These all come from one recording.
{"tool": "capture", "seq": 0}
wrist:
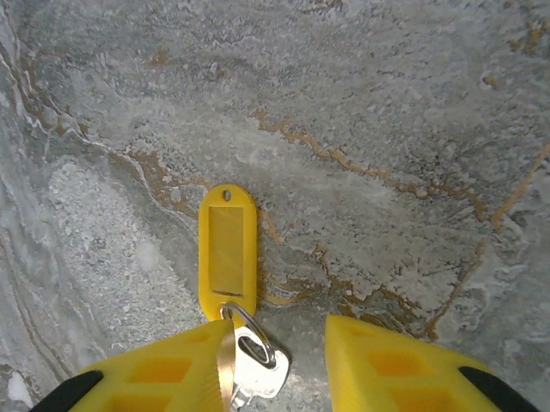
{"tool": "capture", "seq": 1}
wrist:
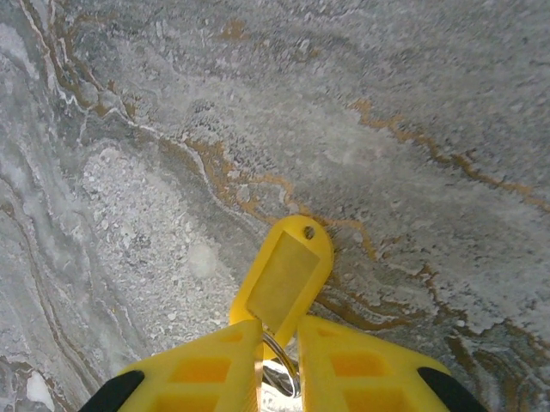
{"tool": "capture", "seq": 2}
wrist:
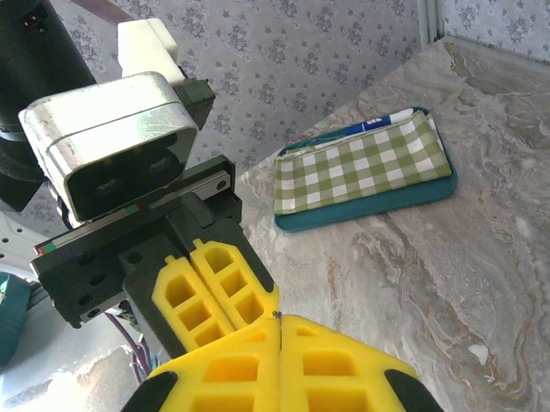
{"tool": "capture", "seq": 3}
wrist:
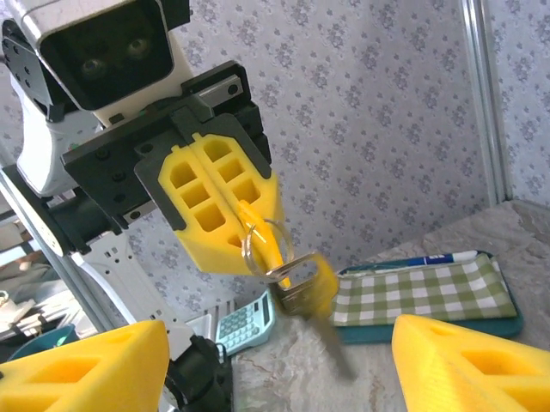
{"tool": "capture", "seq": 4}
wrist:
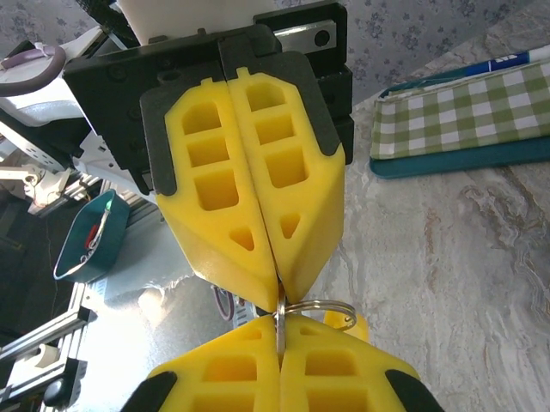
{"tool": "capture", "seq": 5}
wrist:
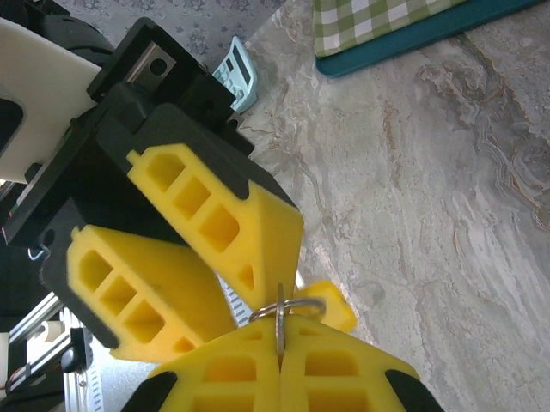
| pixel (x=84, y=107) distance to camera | 13 centimetres |
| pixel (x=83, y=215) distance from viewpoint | 11 centimetres |
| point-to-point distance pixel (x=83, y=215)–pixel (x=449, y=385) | 36 centimetres |
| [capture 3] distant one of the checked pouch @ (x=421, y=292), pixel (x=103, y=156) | the checked pouch @ (x=421, y=292) |
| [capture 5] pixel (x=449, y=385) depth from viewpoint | 33 centimetres |
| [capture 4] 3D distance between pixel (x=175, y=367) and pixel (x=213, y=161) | 5 centimetres |
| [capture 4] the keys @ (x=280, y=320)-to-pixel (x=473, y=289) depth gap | 32 centimetres |
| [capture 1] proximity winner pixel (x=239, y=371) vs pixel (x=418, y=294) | pixel (x=239, y=371) |
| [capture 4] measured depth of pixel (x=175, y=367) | 7 centimetres |
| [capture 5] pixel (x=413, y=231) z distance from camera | 38 centimetres |
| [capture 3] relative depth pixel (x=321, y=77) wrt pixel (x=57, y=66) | 61 centimetres |
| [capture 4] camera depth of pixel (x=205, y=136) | 9 centimetres |
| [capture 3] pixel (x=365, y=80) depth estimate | 73 centimetres |
